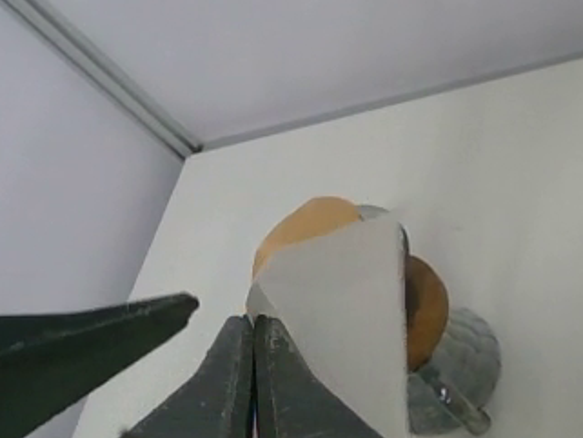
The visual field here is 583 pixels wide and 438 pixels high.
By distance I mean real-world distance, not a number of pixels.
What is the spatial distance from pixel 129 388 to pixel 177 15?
428 mm

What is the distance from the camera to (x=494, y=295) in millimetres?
586

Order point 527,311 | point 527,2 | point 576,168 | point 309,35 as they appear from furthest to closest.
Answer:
point 309,35 > point 527,2 > point 576,168 > point 527,311

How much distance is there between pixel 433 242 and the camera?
0.659 meters

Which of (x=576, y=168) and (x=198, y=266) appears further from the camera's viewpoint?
(x=198, y=266)

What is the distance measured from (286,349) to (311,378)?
1.5 cm

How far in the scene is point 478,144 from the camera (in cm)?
69.4

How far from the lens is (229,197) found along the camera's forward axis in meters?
0.896

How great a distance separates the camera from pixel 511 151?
66.6 centimetres

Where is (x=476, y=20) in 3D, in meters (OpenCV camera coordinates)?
(0.177, -0.190, 0.700)

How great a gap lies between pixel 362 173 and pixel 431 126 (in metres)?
0.086

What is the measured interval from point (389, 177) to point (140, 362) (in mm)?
355

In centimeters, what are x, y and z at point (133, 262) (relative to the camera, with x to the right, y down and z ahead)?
(-21.6, 6.0, 95.9)

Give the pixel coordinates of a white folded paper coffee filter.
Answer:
(340, 313)

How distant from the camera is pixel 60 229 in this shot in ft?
2.888

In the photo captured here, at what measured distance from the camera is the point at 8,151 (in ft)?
2.742

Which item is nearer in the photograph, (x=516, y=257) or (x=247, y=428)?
(x=247, y=428)

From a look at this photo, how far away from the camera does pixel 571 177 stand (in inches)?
23.99
